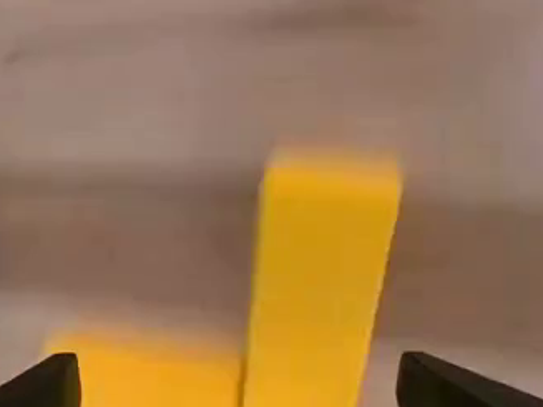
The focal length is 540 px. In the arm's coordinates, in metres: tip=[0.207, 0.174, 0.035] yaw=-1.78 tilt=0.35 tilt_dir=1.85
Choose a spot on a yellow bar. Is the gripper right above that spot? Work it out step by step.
Yellow bar: at (319, 314)
Spot straight below the gripper: (274, 302)
Gap right in the image ≈ 0.011 m
Gap up in the image ≈ -0.001 m
Image right, in the arm's axes = (cos(yaw), sin(yaw)) = (cos(-1.78), sin(-1.78)) = (-0.208, -0.978)
Image up, in the arm's axes = (-sin(yaw), cos(yaw)) = (0.978, -0.208)
Move = gap right × image right + gap up × image up = 0.011 × (-0.208, -0.978) + (-0.001) × (0.978, -0.208) = (-0.003, -0.011) m
Goal = tip + move = (0.207, 0.174) + (-0.003, -0.011) = (0.204, 0.163) m
Length of the move = √((-0.003)² + (-0.011)²) = 0.011 m
Lined up (within 0.02 m)? 0.011 < 0.02, so yes
